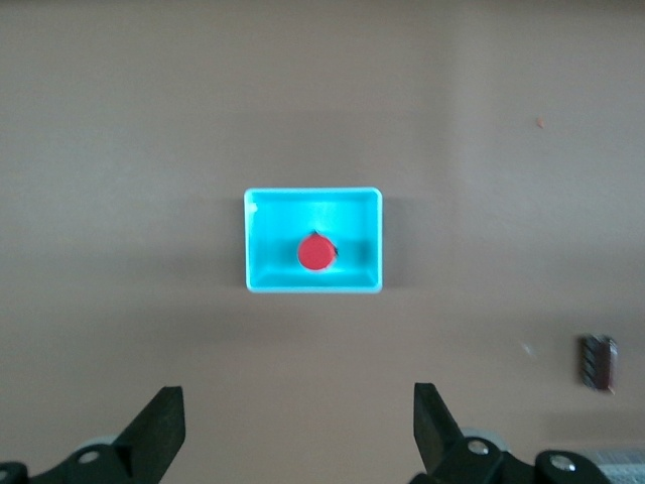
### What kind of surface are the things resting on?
They are on a plain, smooth grey-beige surface.

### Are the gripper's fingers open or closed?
Open, spread wide apart

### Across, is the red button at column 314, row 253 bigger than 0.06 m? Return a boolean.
false

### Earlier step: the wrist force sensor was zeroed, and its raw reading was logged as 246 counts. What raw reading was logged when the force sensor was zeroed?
246 counts

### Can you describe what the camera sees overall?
A bright blue rectangular tray with a round red object in it sits near the middle of a plain grey-beige surface. A small dark ridged object lies off to the right. Two black gripper fingers reach in from the bottom edge.

